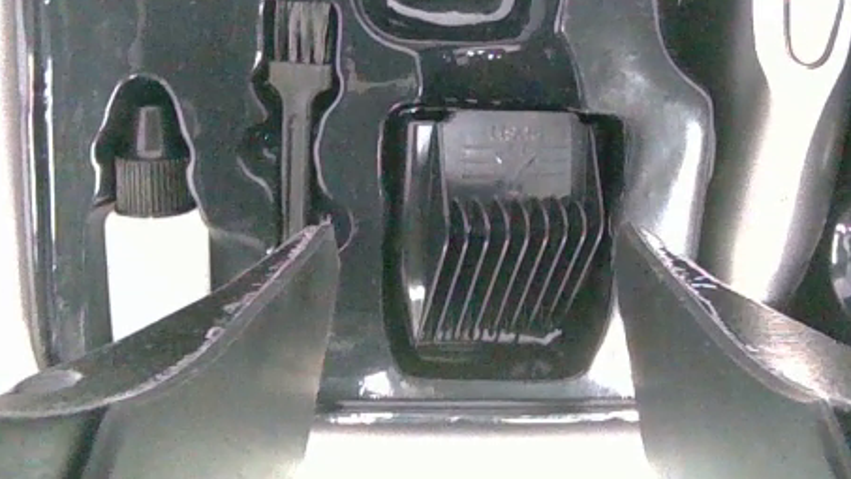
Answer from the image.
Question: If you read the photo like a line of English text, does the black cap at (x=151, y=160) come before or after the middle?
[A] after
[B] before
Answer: B

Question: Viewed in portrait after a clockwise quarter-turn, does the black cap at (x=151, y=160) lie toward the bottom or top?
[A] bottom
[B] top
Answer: B

